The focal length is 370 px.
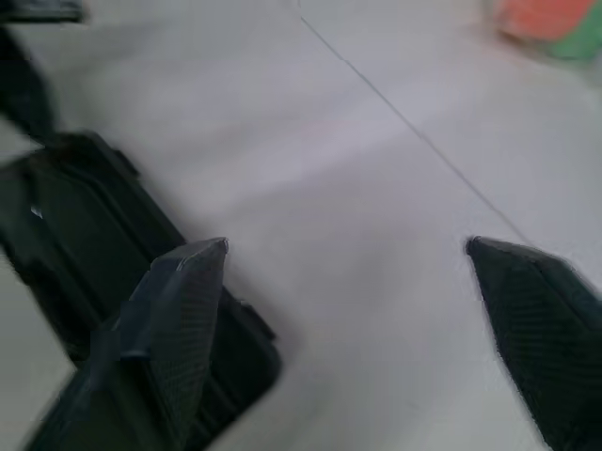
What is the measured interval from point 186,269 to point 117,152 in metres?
0.22

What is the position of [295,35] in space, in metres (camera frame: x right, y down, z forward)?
(0.000, -0.189, 0.366)

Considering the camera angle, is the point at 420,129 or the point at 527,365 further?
the point at 420,129

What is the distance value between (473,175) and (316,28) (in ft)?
0.70

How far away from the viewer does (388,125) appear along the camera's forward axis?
1.051 feet

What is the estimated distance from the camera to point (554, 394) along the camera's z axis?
0.219 feet

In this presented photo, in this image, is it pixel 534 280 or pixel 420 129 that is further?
pixel 420 129

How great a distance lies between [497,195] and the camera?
298 mm

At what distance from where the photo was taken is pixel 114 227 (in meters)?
0.22

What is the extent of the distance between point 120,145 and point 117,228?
81 mm

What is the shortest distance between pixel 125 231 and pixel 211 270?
0.15m

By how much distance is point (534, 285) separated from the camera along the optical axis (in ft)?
0.24

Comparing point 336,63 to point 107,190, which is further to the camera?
point 336,63

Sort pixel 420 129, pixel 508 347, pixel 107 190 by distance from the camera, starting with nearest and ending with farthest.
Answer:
pixel 508 347 < pixel 107 190 < pixel 420 129

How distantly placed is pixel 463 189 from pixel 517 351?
24.2 centimetres

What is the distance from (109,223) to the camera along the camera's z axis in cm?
21.9

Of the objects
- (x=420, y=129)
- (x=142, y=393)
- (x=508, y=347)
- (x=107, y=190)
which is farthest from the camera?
(x=420, y=129)

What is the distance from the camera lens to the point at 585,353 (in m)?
0.06

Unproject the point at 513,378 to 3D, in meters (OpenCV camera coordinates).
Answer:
(0.048, 0.033, 0.080)

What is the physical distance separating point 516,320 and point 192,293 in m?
0.07

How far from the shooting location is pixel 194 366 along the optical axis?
0.07 meters

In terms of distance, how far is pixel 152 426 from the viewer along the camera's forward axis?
0.06 meters

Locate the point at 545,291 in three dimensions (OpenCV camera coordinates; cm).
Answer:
(4.7, 1.2, 6.9)
